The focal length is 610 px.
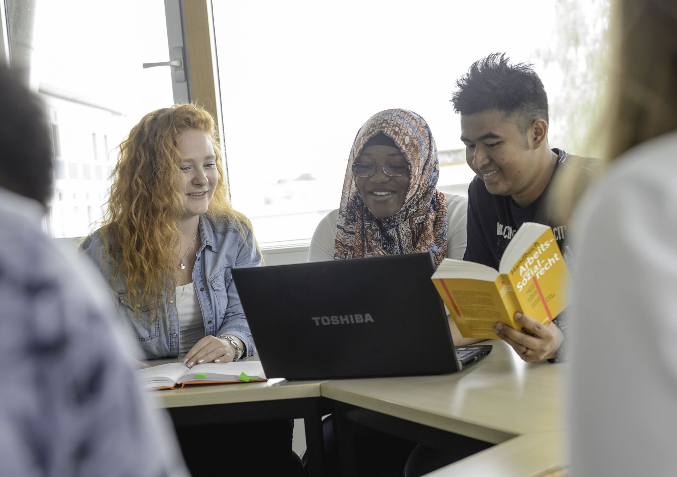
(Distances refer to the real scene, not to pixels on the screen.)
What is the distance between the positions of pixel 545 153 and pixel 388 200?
0.54m

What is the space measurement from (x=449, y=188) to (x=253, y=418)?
1.70 meters

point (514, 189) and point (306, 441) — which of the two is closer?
point (306, 441)

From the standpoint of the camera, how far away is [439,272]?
114 cm

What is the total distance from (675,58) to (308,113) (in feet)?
8.16

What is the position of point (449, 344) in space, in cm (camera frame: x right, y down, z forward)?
(22, 21, 121)

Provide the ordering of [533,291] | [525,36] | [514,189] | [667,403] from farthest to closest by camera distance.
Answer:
[525,36] → [514,189] → [533,291] → [667,403]

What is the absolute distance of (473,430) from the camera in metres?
0.98

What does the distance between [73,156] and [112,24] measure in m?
0.65

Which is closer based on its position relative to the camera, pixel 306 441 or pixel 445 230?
pixel 306 441

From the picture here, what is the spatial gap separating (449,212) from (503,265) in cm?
106

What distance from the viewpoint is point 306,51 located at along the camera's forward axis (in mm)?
2766

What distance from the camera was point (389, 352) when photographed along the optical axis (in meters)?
1.24

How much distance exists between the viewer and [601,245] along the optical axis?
289 mm

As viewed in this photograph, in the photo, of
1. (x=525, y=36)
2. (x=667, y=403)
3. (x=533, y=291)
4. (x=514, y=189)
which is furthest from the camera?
(x=525, y=36)

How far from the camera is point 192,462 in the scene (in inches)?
62.5

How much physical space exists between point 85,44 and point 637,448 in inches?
124

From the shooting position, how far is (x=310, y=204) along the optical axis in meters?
2.85

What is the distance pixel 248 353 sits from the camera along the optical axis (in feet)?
5.68

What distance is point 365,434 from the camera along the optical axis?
1.61m

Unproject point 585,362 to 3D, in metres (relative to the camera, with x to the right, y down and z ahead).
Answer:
(0.12, 0.06, 0.30)

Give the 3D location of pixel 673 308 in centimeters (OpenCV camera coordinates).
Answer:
(14, 3, 26)
